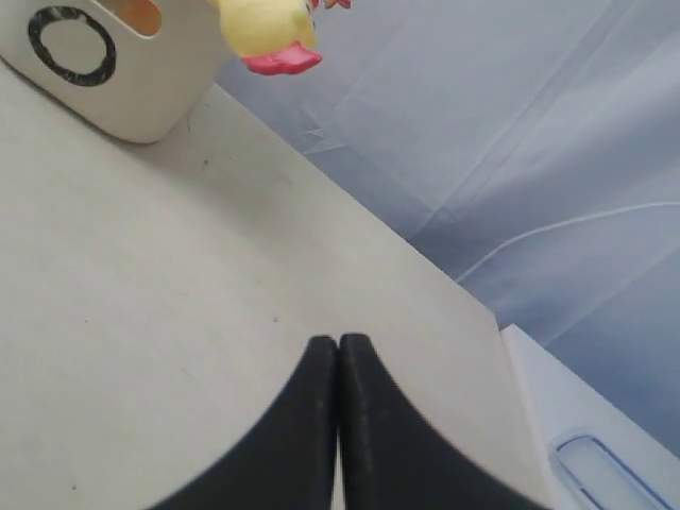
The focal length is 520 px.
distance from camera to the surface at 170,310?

Depth: 35.9 cm.

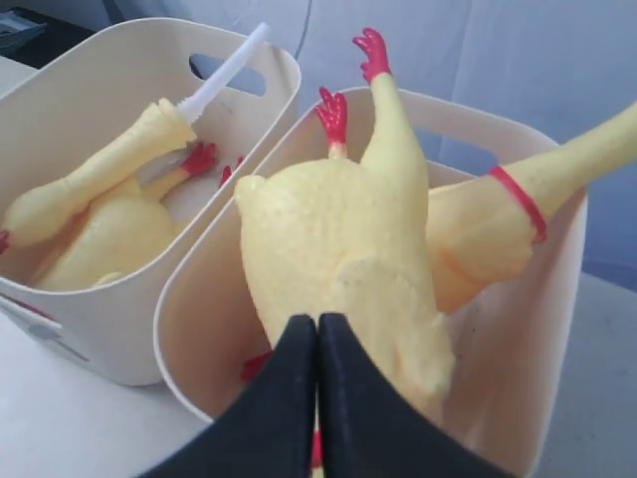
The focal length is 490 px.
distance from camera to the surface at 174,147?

Depth: 36.6 cm.

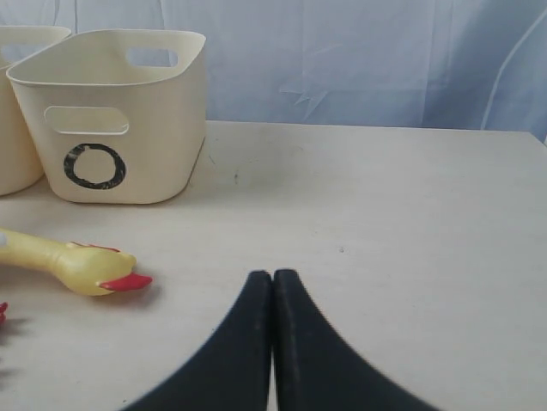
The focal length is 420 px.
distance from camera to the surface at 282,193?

Depth: 51.3 cm.

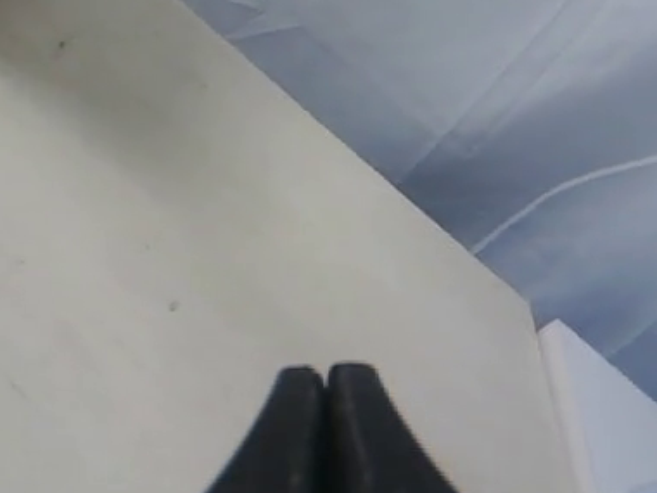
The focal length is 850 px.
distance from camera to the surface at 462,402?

Depth: 58.0 cm.

